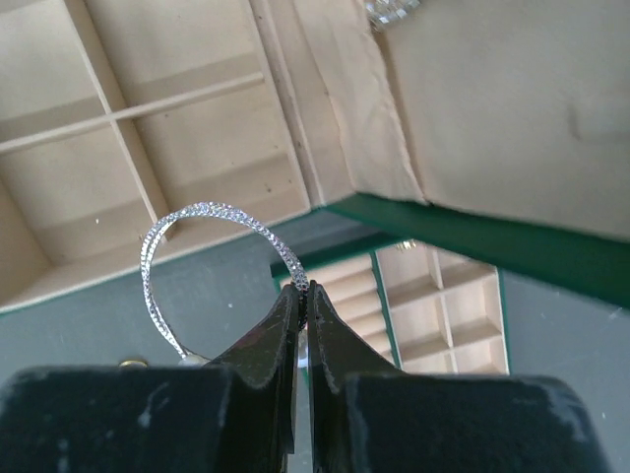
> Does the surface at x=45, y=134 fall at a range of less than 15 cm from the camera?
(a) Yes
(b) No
(b) No
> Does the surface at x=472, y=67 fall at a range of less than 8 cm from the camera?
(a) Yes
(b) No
(b) No
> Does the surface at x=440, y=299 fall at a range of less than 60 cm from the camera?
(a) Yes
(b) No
(a) Yes
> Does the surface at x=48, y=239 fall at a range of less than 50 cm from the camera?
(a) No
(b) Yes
(b) Yes
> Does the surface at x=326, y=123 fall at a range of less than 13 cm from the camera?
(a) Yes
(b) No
(b) No
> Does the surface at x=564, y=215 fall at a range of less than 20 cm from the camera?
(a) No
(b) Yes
(b) Yes
